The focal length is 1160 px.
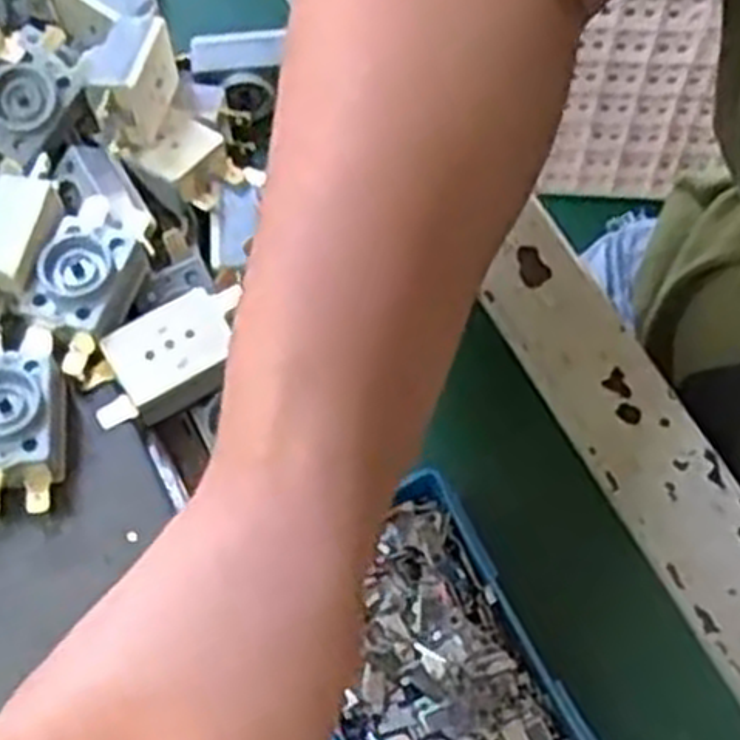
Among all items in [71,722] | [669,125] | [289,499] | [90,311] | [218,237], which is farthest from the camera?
[669,125]

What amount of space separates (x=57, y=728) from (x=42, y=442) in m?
0.145

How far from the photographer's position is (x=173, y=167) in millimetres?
397

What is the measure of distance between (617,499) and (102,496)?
16.4cm

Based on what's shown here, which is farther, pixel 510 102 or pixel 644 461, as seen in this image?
pixel 644 461

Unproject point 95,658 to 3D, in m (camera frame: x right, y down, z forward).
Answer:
(-0.051, 0.053, 0.210)

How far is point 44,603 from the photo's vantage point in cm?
32.9

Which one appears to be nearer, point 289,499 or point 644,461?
point 289,499

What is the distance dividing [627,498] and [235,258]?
0.152 meters

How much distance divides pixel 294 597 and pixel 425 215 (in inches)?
4.30

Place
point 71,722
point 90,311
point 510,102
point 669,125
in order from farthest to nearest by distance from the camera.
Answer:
point 669,125 → point 90,311 → point 510,102 → point 71,722

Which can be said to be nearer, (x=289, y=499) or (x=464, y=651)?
(x=289, y=499)

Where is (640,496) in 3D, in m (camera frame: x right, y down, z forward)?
(0.088, 0.041, 0.377)

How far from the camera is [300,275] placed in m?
0.258

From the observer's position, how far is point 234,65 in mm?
438

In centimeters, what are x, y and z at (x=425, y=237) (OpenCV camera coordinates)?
(1.3, -3.2, 28.4)

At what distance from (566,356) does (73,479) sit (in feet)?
0.559

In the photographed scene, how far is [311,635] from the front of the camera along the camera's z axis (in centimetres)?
21.6

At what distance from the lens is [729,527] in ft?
1.217

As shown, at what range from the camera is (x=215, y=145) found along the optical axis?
0.405 metres

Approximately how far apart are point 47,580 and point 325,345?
0.137 m

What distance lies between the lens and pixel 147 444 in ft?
1.173

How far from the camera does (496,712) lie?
334mm
